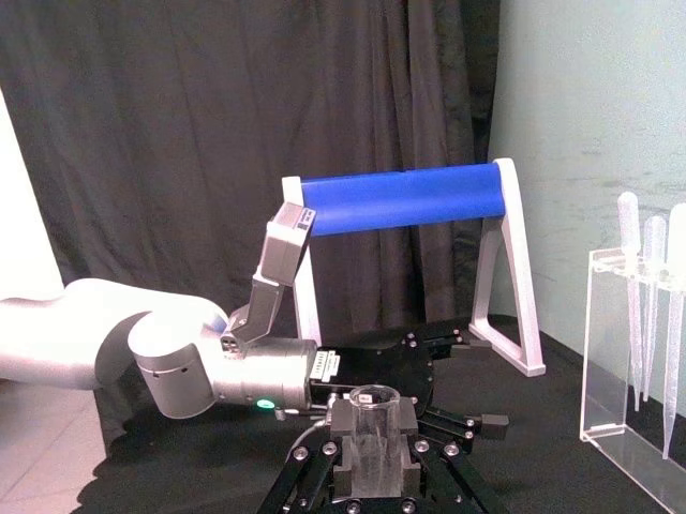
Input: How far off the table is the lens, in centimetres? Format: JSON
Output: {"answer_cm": 28.5}
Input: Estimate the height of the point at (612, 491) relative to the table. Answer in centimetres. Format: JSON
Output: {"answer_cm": 0.0}
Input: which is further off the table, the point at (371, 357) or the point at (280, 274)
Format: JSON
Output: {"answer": "point at (280, 274)"}
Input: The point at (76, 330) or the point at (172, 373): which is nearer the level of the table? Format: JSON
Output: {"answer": "point at (172, 373)"}
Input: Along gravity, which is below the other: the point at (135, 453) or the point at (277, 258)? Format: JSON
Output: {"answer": "point at (135, 453)"}
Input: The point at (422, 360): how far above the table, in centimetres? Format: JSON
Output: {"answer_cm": 12.5}
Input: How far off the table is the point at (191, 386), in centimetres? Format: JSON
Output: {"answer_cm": 11.8}
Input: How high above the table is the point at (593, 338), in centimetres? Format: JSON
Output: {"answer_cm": 10.8}
